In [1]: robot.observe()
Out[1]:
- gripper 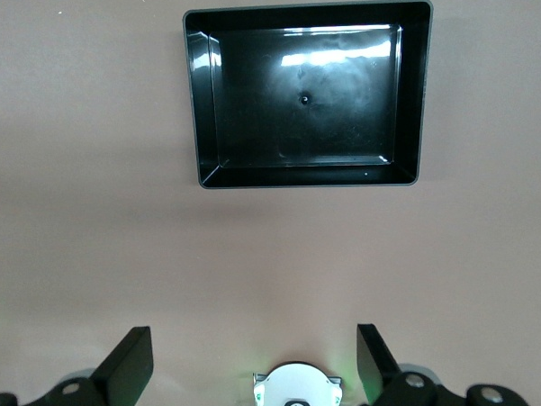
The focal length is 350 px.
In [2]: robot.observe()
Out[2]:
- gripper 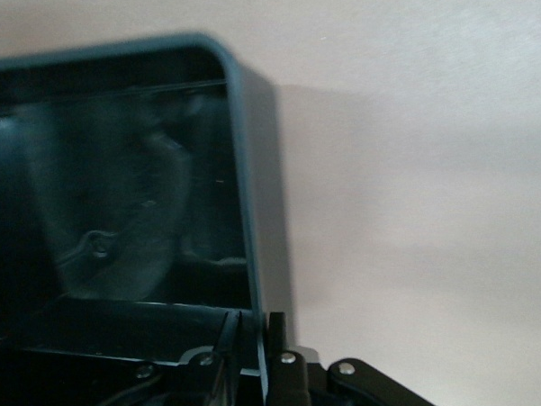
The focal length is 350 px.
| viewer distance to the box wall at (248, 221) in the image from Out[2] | 135 millimetres |
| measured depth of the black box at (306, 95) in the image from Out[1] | 573 millimetres |
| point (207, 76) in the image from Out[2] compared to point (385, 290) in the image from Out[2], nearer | Point (207, 76) in the image from Out[2] |
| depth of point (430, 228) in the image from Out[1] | 622 millimetres |
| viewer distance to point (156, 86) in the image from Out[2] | 224 millimetres |
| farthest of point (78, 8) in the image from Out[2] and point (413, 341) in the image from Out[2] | Point (413, 341) in the image from Out[2] |
